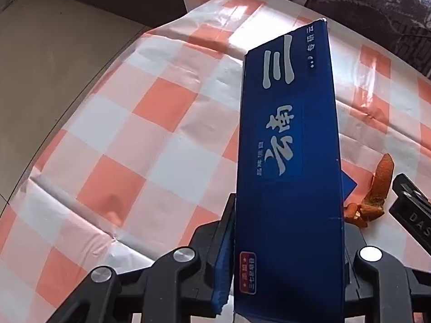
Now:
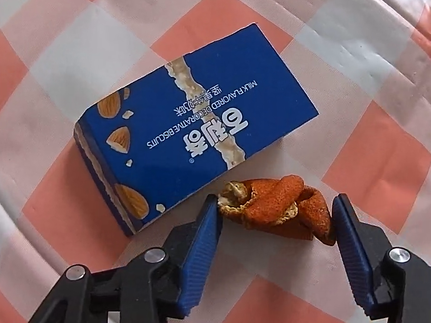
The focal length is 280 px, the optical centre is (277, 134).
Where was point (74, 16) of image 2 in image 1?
[165, 143]
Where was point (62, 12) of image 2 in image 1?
[154, 141]
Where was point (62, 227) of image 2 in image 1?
hidden
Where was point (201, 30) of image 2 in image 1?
hidden
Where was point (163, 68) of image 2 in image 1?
[241, 167]
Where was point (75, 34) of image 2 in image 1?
[172, 154]
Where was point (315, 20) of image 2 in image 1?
hidden
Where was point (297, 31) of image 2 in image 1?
hidden
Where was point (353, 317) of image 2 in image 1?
hidden
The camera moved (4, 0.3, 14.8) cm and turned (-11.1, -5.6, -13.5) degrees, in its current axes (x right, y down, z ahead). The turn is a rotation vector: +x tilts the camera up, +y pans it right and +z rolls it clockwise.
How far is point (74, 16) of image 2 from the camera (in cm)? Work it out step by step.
In image 1: (165, 143)
Lens distortion: too large to triangulate
Estimated depth ≈ 12.3 cm
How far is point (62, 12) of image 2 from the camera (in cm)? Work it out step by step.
In image 1: (154, 141)
Lens distortion: too large to triangulate
Estimated depth ≈ 12.1 cm
